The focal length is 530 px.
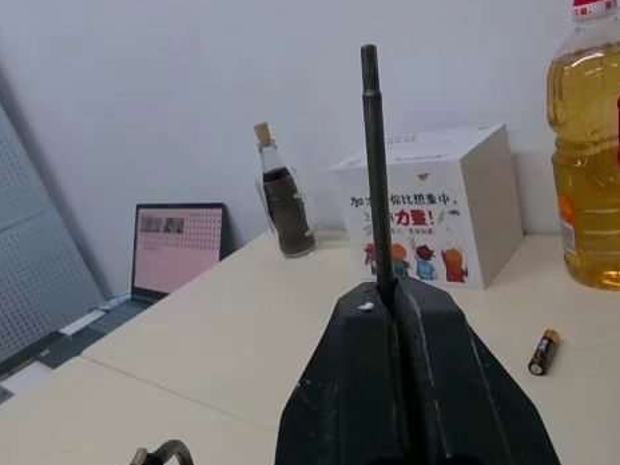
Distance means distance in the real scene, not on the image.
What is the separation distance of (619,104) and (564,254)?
165mm

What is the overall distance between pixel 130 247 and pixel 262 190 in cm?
65.2

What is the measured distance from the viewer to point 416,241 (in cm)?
57.8

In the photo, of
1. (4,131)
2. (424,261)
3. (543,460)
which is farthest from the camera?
(4,131)

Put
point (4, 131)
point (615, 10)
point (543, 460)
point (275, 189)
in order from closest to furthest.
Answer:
1. point (543, 460)
2. point (615, 10)
3. point (275, 189)
4. point (4, 131)

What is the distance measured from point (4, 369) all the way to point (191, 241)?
44.6 cm

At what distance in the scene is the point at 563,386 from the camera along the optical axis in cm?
39.5

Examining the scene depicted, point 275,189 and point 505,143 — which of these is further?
point 275,189

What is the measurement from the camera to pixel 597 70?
16.93 inches

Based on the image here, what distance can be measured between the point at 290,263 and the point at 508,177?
1.084 feet

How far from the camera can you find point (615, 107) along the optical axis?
0.433 m

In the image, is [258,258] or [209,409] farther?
[258,258]

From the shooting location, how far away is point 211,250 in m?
1.021

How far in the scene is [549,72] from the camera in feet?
1.538

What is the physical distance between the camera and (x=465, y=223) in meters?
0.532

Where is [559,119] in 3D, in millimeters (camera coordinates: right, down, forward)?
(226, -102, 468)

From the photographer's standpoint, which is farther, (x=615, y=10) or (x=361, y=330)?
(x=615, y=10)

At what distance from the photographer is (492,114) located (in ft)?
1.989

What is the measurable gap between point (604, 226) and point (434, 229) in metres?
0.162

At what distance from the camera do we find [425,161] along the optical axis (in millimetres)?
527

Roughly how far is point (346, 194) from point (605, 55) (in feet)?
0.962

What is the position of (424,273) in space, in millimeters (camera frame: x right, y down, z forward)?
(130, 46, 591)

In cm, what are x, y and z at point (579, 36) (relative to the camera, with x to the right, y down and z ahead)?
(23.3, -17.0, 44.7)
